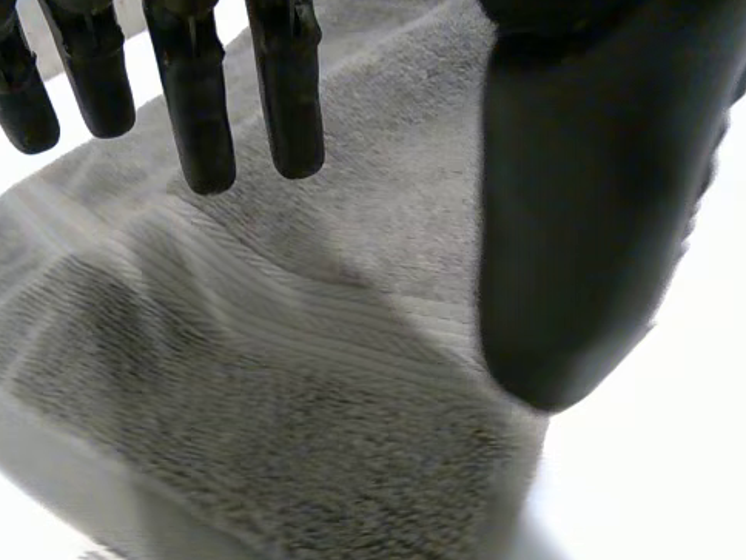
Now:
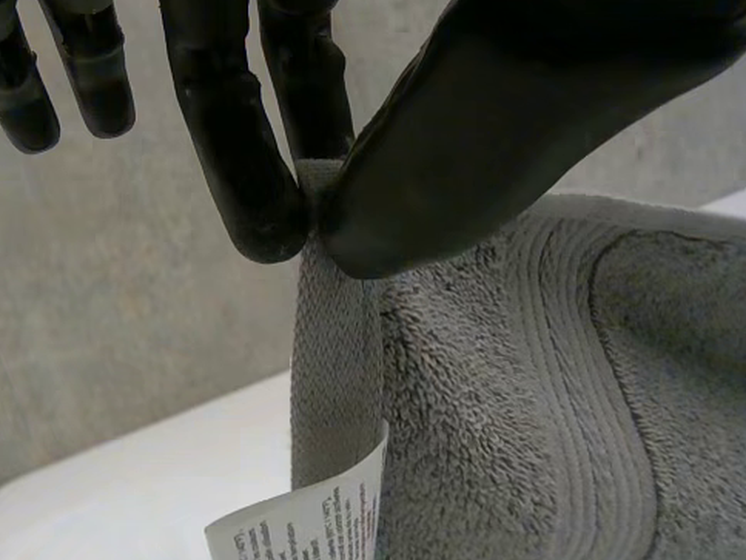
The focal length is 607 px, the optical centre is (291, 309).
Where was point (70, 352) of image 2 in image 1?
out of view
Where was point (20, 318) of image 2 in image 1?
out of view
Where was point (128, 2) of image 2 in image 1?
out of view
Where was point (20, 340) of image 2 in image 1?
out of view
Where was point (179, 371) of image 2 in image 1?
out of view
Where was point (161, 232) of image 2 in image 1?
out of view
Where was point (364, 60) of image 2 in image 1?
out of view
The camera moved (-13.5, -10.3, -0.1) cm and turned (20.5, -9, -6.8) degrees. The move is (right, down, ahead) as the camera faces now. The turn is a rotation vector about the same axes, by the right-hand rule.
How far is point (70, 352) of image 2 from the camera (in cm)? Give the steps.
In image 1: out of view, so can't triangulate
Depth by eye ~ 72.0 cm
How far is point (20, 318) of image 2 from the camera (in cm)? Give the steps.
In image 1: out of view, so can't triangulate
Depth by eye ~ 70.0 cm
